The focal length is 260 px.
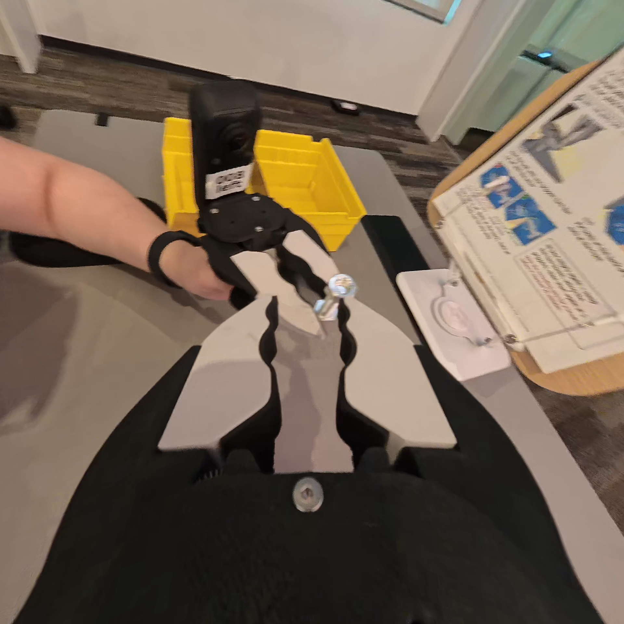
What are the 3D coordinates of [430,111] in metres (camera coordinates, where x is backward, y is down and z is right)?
(-2.860, -2.186, 1.294)

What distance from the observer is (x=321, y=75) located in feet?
7.884

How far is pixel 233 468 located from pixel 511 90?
15.020 feet

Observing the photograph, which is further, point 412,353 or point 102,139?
point 102,139

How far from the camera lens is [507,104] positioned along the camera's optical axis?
3.171 meters

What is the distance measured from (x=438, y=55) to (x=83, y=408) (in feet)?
12.255

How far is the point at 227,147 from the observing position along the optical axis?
0.601 feet

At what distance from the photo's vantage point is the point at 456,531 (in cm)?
4.5

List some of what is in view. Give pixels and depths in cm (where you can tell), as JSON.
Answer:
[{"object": "bolt", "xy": [334, 297]}, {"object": "yellow bin", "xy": [304, 189], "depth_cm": 58.1}, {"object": "white stand", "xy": [450, 331], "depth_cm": 47.8}]

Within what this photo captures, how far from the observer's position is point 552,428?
441 mm

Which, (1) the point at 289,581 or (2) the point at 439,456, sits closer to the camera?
(1) the point at 289,581

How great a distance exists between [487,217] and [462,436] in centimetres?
39.4

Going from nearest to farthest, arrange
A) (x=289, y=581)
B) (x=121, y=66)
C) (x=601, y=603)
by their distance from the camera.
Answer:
(x=289, y=581), (x=601, y=603), (x=121, y=66)

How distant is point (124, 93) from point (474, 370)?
2.607 m

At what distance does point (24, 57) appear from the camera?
62.27 inches

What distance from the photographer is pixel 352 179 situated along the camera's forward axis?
2.167ft

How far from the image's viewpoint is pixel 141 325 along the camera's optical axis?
344 mm

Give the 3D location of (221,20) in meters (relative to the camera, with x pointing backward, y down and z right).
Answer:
(-1.941, -2.162, -0.673)
